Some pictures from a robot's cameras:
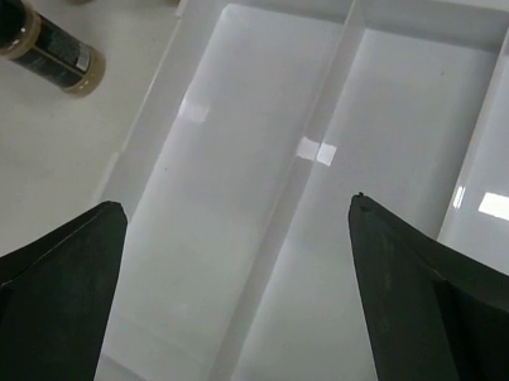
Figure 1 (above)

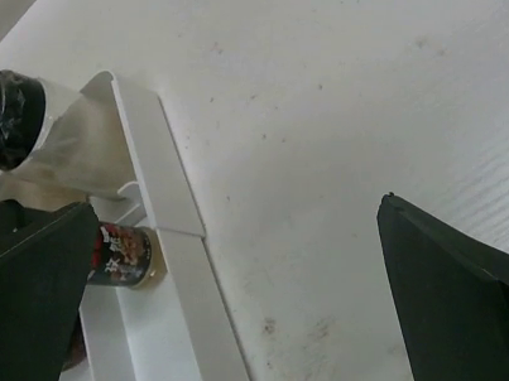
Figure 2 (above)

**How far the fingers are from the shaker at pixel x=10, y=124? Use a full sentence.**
From the end effector fingertips to the shaker at pixel x=10, y=124 it is 18.0 centimetres.

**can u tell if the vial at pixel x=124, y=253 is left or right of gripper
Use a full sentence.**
To bring the tool in line with the vial at pixel x=124, y=253, nudge it left.

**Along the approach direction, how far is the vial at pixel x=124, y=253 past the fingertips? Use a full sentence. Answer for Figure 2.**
The approach depth from the fingertips to the vial at pixel x=124, y=253 is about 5.7 centimetres.

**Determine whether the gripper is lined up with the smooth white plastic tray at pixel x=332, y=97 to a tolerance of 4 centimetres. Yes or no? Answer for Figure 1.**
No

